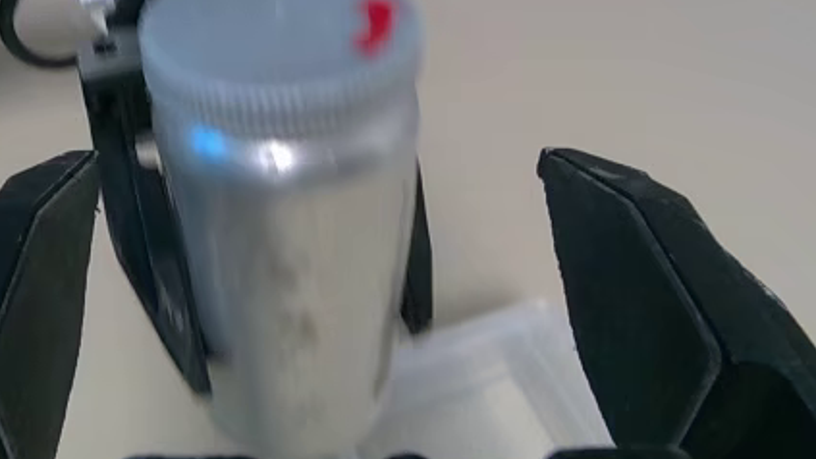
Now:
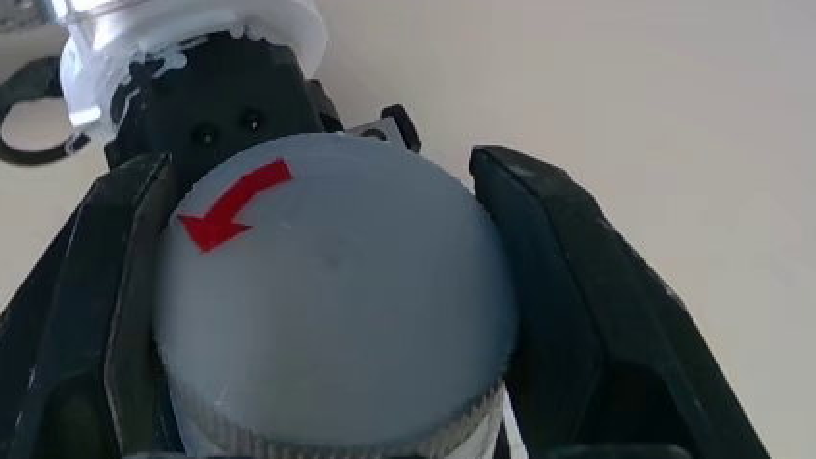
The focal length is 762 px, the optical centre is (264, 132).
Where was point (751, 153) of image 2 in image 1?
[690, 144]
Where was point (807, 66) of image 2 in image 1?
[740, 79]
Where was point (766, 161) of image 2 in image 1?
[703, 150]
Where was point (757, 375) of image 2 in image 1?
hidden
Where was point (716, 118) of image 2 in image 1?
[660, 116]
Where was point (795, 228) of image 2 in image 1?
[727, 204]
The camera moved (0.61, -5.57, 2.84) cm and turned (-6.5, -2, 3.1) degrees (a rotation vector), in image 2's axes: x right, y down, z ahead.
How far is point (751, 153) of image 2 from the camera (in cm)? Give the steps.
In image 1: (690, 144)
Lens distortion: small
Corrected for the turn = (690, 144) rotated by (6.5, 2, -3.1) degrees = (726, 32)
Disparity in y = 32 - 153 = -121 px
Pixels from centre = 32 - 132 = -100 px
Depth = (focal length × move down - pixels from centre × move ahead) / disparity = (762 × (-5.57) - (-100) × 2.84) / (-121) = (-4244.34 - (-284)) / (-121) = -3960.34 / (-121) = 32.7 cm
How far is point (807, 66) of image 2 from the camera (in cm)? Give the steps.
In image 1: (740, 79)
Lens distortion: too large to triangulate
Depth ≈ 35.6 cm
